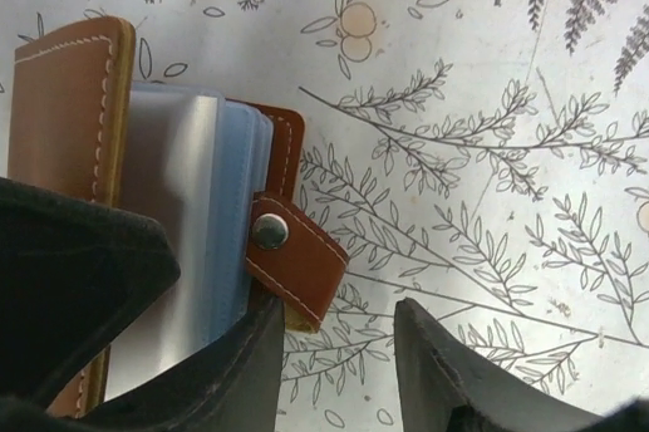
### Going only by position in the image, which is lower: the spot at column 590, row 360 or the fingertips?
The spot at column 590, row 360

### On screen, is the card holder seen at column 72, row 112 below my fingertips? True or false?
False

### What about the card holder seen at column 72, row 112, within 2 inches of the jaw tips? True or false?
False

